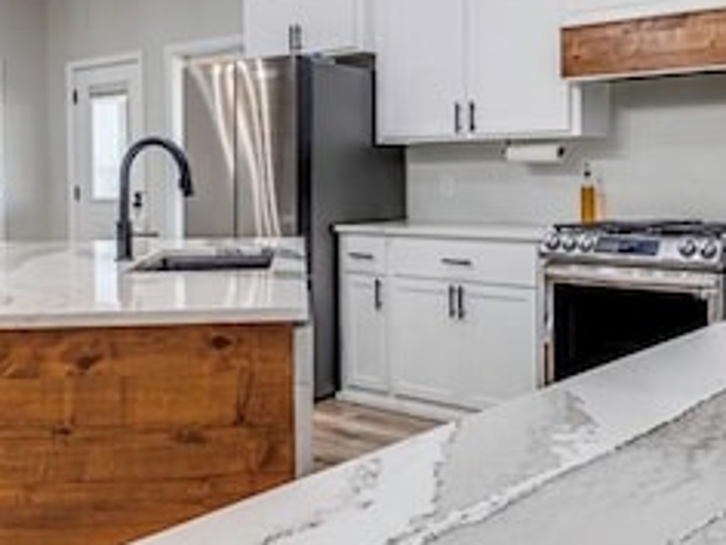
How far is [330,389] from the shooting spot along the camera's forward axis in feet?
15.1

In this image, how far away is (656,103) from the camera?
3.95 m

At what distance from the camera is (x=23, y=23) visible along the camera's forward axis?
23.5 feet

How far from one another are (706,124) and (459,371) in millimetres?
1464

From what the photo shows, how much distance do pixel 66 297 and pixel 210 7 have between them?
4449 mm

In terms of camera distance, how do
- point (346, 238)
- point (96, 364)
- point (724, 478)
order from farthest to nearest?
point (346, 238) > point (96, 364) > point (724, 478)

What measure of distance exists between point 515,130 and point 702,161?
80 centimetres

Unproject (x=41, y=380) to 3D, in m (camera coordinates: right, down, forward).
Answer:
(-0.59, 0.19, 1.78)

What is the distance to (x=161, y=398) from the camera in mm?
1820

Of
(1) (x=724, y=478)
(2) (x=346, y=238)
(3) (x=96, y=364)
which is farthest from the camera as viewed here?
(2) (x=346, y=238)

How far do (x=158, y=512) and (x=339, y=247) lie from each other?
2.77 m

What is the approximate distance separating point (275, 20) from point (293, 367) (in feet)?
11.1

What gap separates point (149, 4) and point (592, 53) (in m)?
3.78

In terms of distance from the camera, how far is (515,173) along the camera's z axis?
450cm

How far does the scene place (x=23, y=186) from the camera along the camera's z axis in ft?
23.8

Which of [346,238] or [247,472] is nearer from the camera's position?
[247,472]

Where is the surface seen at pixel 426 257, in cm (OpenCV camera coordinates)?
(28, -8, 420)

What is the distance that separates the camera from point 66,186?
285 inches

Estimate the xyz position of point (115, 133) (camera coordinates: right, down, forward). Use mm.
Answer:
(-1797, -1026, 6849)

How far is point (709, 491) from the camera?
737mm

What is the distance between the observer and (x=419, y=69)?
4.42m

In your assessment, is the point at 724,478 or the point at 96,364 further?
the point at 96,364
